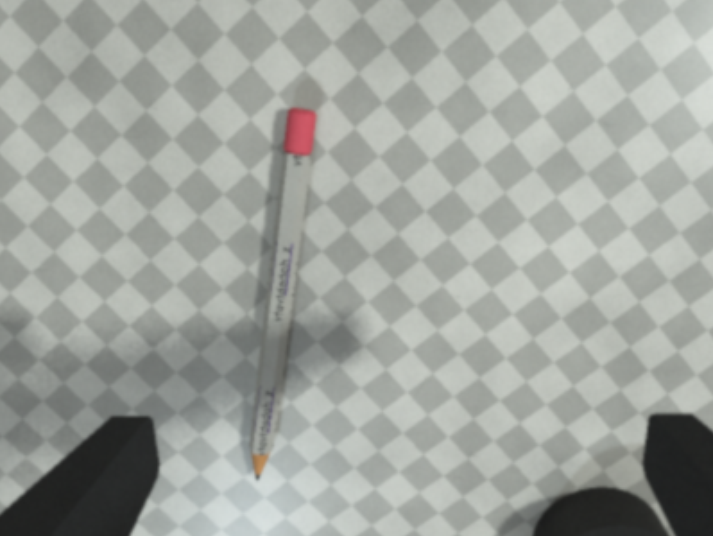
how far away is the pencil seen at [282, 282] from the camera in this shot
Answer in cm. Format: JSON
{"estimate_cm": 20.5}

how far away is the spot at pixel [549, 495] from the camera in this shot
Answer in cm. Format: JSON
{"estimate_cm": 23.3}

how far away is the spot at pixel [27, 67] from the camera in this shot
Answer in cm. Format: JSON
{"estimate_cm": 19.8}

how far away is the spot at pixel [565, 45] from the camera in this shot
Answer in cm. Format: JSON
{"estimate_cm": 18.4}

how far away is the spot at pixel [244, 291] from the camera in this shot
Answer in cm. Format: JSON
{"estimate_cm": 21.6}

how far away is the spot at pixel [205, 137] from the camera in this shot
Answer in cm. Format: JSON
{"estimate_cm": 20.1}

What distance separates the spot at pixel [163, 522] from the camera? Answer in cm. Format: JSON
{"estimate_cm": 24.9}

